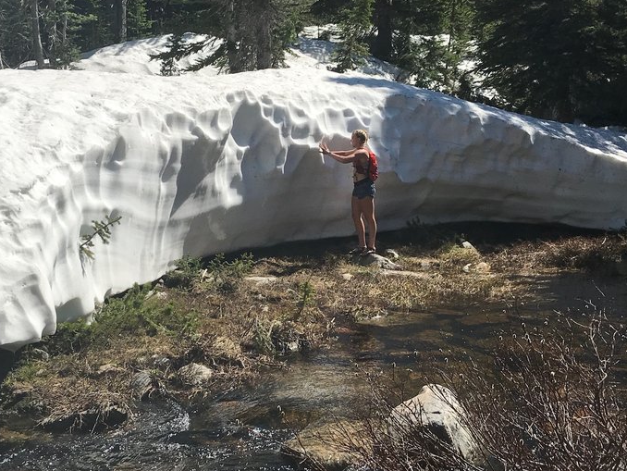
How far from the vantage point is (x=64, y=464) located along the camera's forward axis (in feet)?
20.3

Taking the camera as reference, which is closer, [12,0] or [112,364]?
[112,364]

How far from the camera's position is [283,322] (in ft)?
29.5

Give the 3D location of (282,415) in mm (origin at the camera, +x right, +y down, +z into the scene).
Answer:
(-252, 1459, 6966)

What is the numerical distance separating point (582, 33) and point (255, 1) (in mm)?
6128

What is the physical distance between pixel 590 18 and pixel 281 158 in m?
7.08

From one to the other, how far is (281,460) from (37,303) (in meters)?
2.59

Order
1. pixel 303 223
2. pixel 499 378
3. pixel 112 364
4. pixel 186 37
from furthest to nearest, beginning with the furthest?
1. pixel 186 37
2. pixel 303 223
3. pixel 112 364
4. pixel 499 378

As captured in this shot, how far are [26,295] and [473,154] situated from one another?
26.2 feet

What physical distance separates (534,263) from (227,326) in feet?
17.3

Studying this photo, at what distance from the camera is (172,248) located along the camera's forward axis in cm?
1043

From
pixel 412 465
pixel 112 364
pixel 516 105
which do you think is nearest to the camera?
pixel 412 465

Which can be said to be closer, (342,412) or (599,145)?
(342,412)

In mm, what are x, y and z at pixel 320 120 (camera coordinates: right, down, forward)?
(97, -1613, 12102)

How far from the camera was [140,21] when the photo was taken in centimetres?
3182

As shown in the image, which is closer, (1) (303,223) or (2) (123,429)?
(2) (123,429)

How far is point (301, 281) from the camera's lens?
10.8 meters

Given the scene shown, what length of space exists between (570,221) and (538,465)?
10.1 metres

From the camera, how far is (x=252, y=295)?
32.9ft

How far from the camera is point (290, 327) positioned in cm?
885

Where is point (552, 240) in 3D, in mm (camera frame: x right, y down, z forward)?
(3724, 73, 13484)

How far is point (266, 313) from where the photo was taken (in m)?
9.40

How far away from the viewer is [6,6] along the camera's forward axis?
34879 millimetres
